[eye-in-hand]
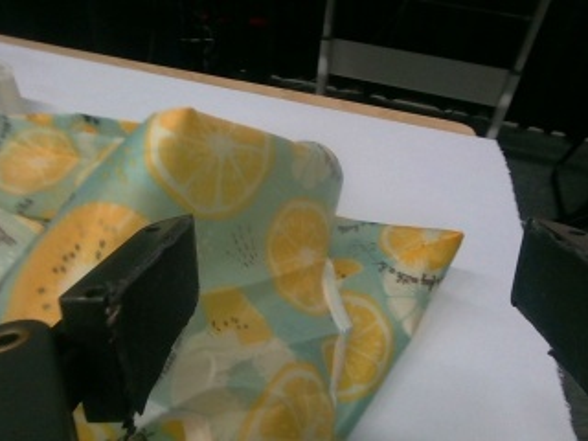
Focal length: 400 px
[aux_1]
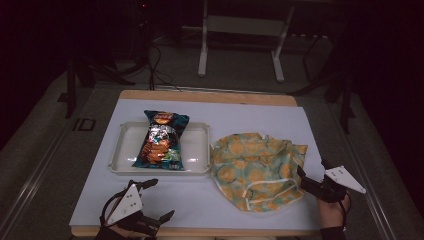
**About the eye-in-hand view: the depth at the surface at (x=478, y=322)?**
around 21.7 cm

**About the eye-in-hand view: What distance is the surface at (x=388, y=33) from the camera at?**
around 161.2 cm

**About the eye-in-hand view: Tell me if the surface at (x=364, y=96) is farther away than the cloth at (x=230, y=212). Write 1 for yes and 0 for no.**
1

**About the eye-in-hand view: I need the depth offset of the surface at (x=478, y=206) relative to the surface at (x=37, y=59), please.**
around -17.1 cm

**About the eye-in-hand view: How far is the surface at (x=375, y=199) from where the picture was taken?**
around 30.7 cm

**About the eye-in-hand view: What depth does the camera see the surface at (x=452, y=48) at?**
around 154.6 cm

